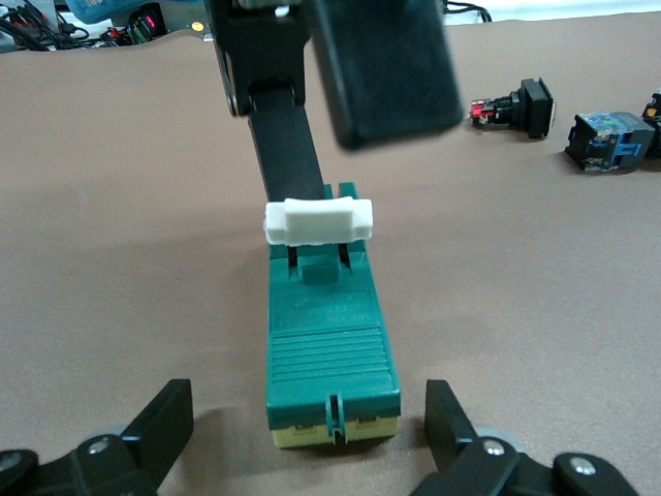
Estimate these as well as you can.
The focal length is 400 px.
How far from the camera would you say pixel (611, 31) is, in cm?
Approximately 60.2cm.
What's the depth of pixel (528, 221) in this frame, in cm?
Approximately 24.4cm.
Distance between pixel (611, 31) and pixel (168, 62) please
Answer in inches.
Approximately 25.6in.
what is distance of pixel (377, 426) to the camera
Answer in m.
Approximately 0.138m.
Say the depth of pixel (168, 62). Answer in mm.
Approximately 530mm.
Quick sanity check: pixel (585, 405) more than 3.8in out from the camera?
Yes.
